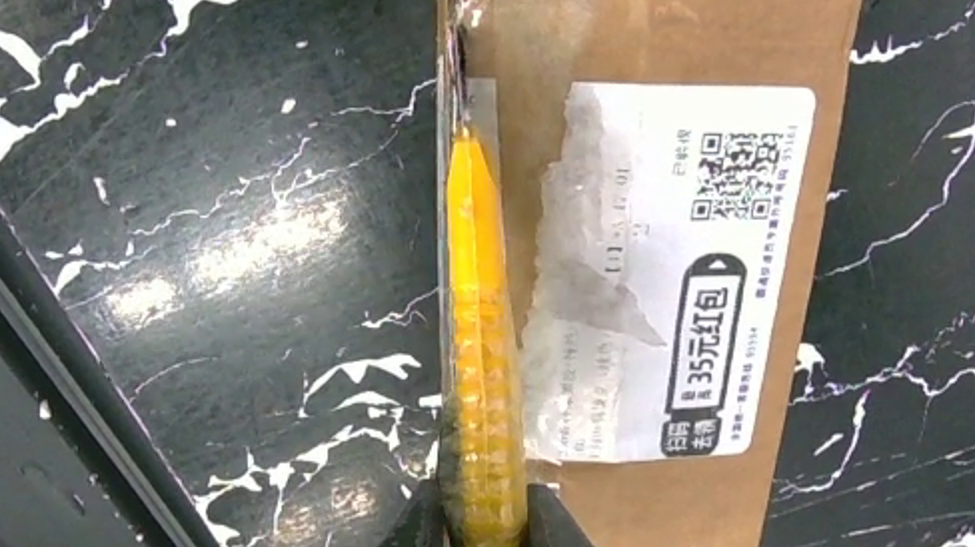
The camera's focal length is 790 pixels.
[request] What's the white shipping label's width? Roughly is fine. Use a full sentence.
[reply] To fit around the white shipping label, the fingers should spread 5 cm.
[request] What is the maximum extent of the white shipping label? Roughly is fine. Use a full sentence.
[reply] The maximum extent of the white shipping label is roughly 8 cm.
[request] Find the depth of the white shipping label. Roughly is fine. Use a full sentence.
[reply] The z-distance from the camera to the white shipping label is 14 cm.
